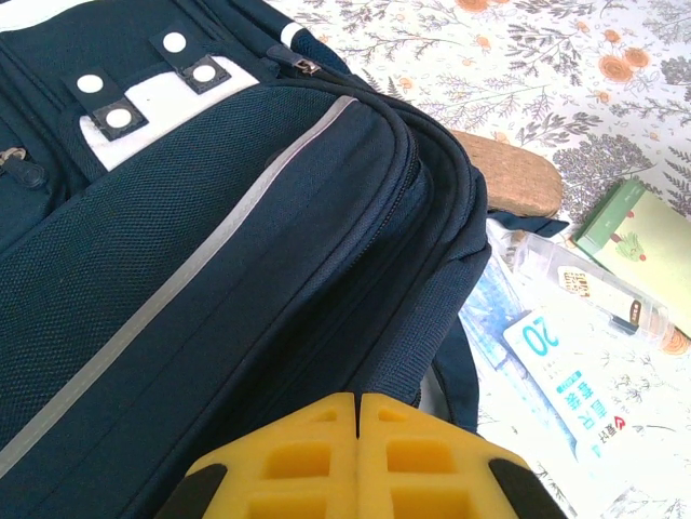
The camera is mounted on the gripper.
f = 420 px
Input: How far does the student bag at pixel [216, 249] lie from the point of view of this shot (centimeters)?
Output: 16.8 cm
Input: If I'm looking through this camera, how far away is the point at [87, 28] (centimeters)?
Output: 28.0 cm
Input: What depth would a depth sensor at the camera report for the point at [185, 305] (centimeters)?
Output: 15.8 cm
